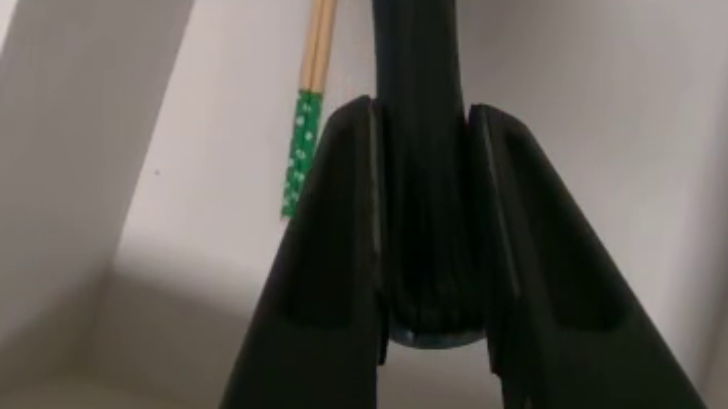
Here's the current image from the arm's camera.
Q: For this image, determine the depth of the chopsticks near column 313, row 42.
A: 38.1 cm
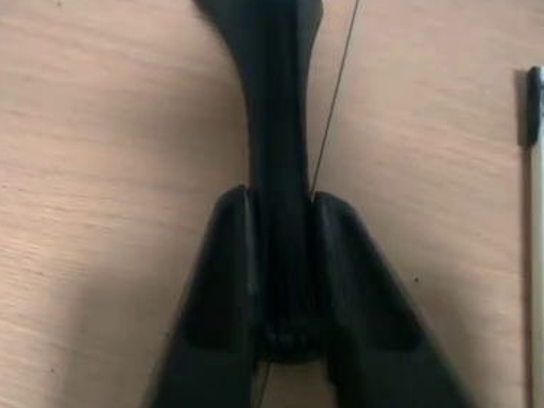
Q: For this image, determine the depth of pixel column 498, row 41.
A: 17.5 cm
